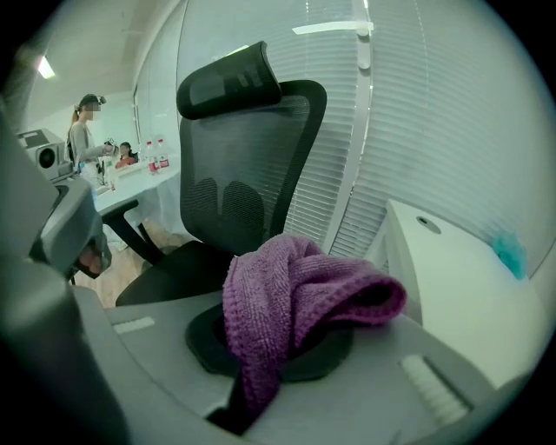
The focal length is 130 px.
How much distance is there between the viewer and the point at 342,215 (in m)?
0.384

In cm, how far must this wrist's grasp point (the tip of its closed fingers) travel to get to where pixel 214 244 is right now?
43.3

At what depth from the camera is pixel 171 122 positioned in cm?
71.2

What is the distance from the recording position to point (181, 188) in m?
0.429

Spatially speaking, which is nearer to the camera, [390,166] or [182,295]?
[390,166]

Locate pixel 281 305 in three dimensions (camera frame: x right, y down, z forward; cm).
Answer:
(0.2, 4.0, 5.4)

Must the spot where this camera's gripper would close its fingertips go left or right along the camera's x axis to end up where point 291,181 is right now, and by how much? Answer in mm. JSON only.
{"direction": "right", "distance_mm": 41}

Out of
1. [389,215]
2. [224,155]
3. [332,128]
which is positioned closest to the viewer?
[389,215]

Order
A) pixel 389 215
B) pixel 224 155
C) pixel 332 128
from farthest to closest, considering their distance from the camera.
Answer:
pixel 224 155 > pixel 332 128 > pixel 389 215

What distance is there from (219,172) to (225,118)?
0.517ft

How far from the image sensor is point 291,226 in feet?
1.727

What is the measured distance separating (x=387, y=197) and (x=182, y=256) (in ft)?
2.413

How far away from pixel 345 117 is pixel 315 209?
285mm

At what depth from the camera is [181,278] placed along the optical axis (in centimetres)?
37.1

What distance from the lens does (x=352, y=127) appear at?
261mm

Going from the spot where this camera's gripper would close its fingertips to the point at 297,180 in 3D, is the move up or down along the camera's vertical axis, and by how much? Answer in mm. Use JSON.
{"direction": "up", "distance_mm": 144}

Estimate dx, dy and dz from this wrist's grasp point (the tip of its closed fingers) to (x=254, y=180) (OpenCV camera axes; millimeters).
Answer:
(-52, -154, 222)

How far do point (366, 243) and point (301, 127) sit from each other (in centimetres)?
39.2

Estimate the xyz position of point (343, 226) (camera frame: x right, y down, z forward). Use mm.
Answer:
(220, 24, 403)

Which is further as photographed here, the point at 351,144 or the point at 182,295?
the point at 182,295

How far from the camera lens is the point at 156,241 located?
49.98 inches

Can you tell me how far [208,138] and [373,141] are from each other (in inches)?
18.22

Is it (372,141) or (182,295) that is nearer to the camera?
(372,141)

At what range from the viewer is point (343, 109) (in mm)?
249

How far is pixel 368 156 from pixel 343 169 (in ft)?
0.251

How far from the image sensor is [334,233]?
424 mm

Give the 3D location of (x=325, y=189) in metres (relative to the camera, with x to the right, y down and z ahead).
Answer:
(0.149, -0.090, 0.383)
